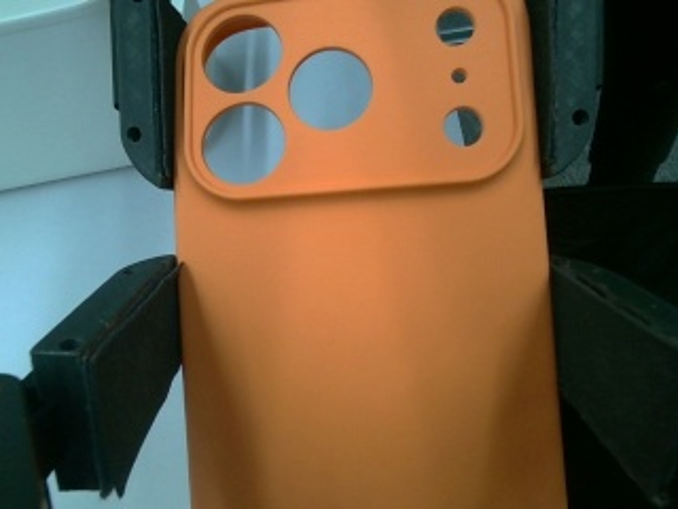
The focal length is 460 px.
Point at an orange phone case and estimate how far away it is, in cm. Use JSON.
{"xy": [373, 393], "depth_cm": 9.2}
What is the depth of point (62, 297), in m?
0.219
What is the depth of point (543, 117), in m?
0.092
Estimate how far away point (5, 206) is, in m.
0.254
